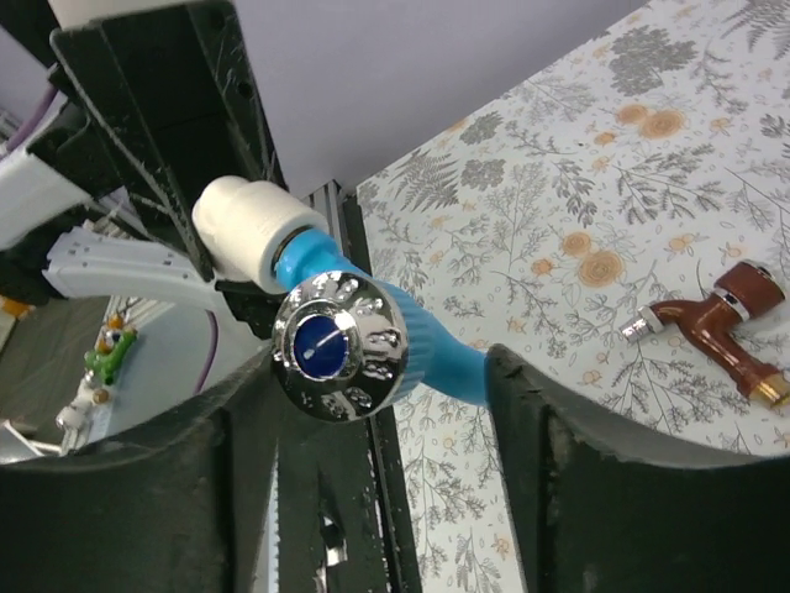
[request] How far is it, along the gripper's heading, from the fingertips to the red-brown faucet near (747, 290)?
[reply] about 13.0 centimetres
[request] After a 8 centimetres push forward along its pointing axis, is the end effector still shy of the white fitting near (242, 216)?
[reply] nope
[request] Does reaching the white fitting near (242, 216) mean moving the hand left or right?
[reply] left
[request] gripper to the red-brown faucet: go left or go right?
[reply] right
